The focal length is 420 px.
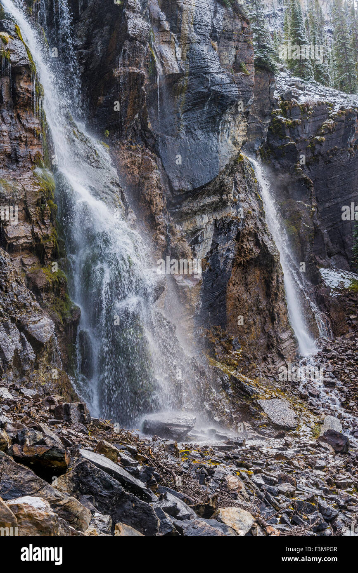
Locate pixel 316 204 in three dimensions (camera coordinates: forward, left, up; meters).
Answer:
(29.98, -9.91, 5.89)

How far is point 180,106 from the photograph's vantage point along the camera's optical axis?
1800 cm

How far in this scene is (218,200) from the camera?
19.4 meters

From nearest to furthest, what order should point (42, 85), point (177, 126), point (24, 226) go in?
point (24, 226)
point (42, 85)
point (177, 126)

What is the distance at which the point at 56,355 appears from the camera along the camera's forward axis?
35.4ft

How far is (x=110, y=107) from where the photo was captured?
54.0ft

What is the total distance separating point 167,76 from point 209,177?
451 centimetres

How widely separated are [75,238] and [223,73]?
10929mm

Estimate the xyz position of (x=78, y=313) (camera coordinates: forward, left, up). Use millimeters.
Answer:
(12188, 2943, -790)

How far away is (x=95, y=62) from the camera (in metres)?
16.3

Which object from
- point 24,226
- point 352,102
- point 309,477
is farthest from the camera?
point 352,102

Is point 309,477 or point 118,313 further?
point 118,313

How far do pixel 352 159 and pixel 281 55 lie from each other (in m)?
25.2

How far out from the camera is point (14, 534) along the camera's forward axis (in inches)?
125

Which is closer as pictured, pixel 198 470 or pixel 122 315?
pixel 198 470

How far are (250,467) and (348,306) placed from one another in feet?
66.9

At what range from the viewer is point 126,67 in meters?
16.0

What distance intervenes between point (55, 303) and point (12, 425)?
6315 mm

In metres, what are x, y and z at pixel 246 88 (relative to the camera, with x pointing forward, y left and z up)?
(20.11, -3.24, 9.56)

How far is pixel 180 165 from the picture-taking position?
18.0 meters

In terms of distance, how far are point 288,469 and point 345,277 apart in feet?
72.7

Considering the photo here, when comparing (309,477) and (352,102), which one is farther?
(352,102)

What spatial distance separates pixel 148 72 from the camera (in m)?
17.1
